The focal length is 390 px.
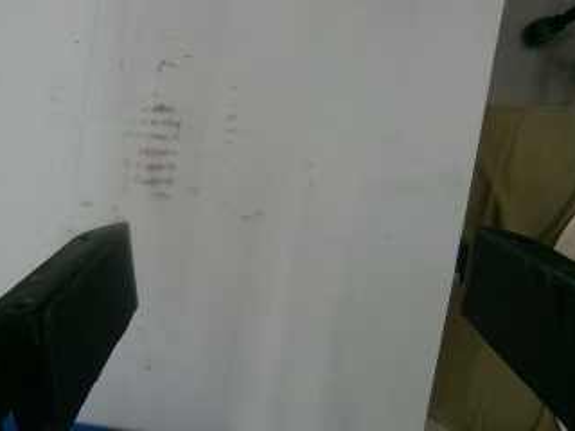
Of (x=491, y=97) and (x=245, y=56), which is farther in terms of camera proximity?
(x=491, y=97)

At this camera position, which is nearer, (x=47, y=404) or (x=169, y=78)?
(x=47, y=404)

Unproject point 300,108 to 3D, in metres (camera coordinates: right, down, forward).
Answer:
(0.010, -0.080, 0.294)

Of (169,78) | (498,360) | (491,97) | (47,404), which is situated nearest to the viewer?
(47,404)

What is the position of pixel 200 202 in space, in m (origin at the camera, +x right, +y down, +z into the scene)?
(-0.067, -0.010, 0.296)

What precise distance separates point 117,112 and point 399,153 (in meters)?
0.217

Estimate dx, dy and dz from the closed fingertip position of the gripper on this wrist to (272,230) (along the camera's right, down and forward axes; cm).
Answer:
(-1.4, 0.5, 18.6)

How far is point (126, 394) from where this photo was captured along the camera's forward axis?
303 millimetres

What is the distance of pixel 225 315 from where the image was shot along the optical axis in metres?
0.301

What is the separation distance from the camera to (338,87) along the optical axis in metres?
0.294

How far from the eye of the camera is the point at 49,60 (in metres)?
0.287

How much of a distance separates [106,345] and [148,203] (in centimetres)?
22.8

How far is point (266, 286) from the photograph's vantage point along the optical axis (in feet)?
0.986

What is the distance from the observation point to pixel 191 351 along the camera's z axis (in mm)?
302

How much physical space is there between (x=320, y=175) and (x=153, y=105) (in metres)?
0.138

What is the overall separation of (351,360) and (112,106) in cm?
27.0

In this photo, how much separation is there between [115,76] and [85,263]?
263 mm

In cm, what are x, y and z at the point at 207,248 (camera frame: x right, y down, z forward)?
(-6.2, 2.6, 29.8)

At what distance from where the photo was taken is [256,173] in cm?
29.6

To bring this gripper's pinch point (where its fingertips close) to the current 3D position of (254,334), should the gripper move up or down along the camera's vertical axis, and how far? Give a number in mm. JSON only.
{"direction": "down", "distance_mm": 87}

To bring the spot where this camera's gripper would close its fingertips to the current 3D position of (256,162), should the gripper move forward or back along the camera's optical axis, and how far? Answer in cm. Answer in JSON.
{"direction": "forward", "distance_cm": 18.2}

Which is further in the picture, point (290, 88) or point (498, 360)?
point (498, 360)

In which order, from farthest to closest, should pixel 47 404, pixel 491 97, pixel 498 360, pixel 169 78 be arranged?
1. pixel 491 97
2. pixel 498 360
3. pixel 169 78
4. pixel 47 404

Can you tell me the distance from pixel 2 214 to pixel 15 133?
6.5 centimetres

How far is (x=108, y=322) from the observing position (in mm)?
80

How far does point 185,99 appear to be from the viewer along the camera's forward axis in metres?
0.291

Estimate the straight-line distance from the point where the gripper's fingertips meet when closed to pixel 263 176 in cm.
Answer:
18.8
